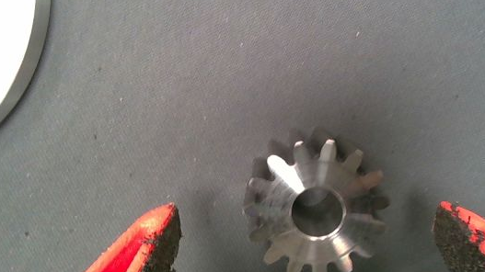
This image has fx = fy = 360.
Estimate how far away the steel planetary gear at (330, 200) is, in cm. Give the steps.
Physical size ≈ 4.3 cm
Edge pixels: (256, 241), (381, 174)
Apparent size = sqrt((381 - 256)^2 + (241 - 174)^2) = 142 px
Depth = focal length * physical size / apparent size = 360 * 4.3 / 142 = 10.9 cm
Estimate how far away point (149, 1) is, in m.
0.113
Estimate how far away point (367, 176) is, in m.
0.108
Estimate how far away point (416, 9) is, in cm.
11.6
